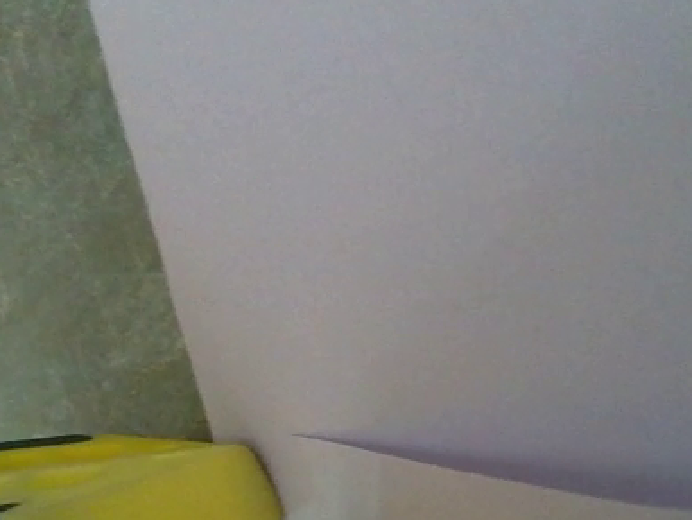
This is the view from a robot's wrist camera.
How far is the point at (x=547, y=169) from me, looking through this camera in centimeters? Number only.

6.7

Compute the depth of the point at (x=142, y=190) in camera coordinates. I need it in centimeters. Number only.

12.1

Compute the depth of the point at (x=187, y=131) in camera coordinates. I need it in centimeters. Number only.

10.8

Next: depth of the point at (x=133, y=395) minus depth of the point at (x=622, y=359). I need it in centimeters. Number only.

7.3

